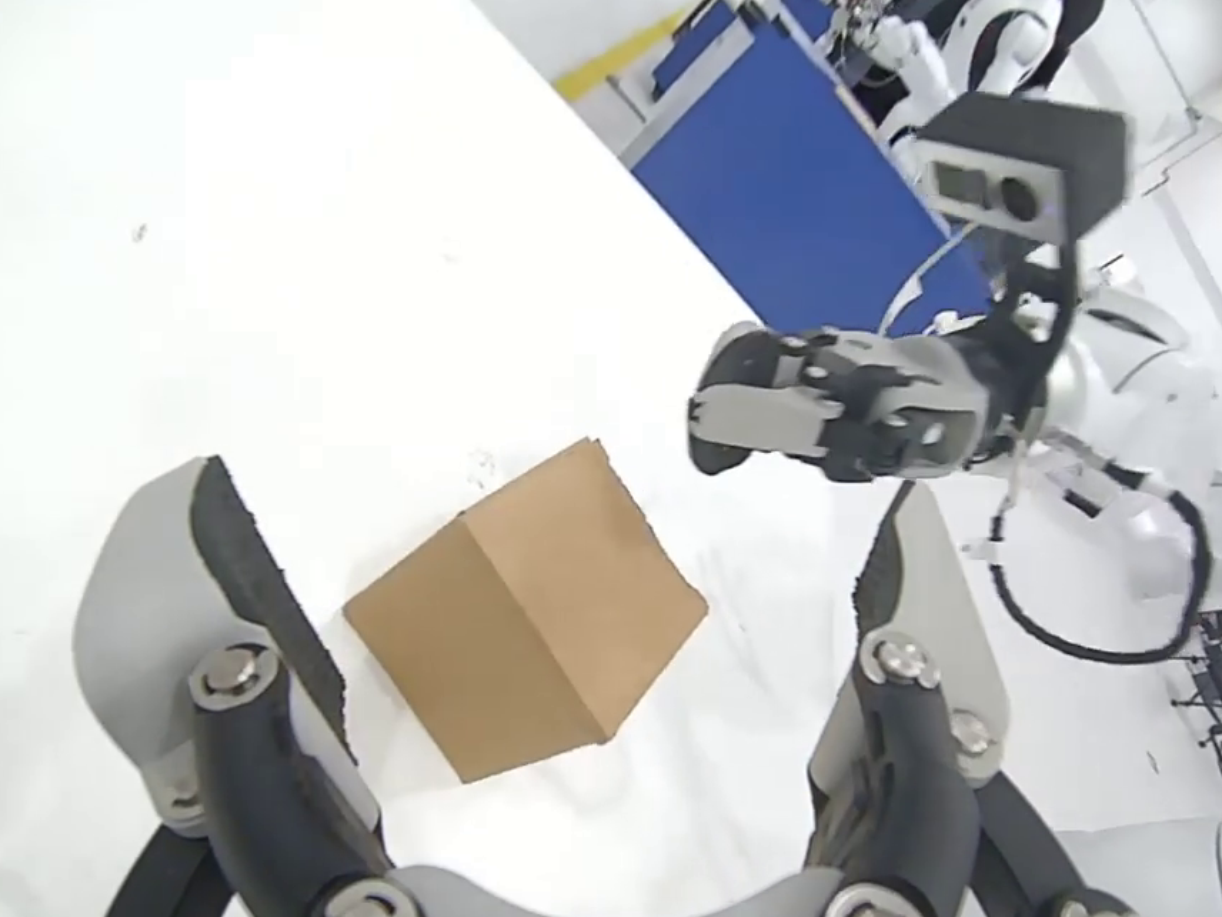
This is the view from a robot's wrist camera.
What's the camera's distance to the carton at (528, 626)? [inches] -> Its depth is about 8.1 in.
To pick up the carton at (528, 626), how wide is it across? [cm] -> Close to 10.7 cm.
